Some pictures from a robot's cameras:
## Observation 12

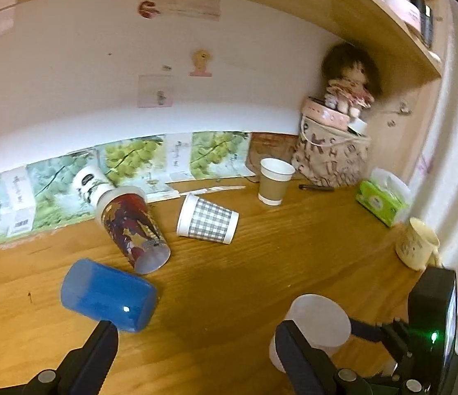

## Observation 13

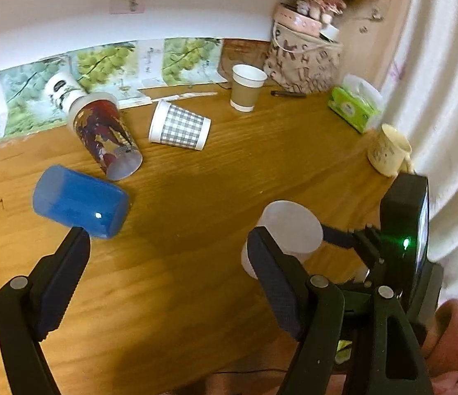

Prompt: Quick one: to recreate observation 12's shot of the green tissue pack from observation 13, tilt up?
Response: yes

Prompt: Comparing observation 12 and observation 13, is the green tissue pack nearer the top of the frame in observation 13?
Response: yes

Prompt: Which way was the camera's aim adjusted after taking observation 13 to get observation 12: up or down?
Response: up

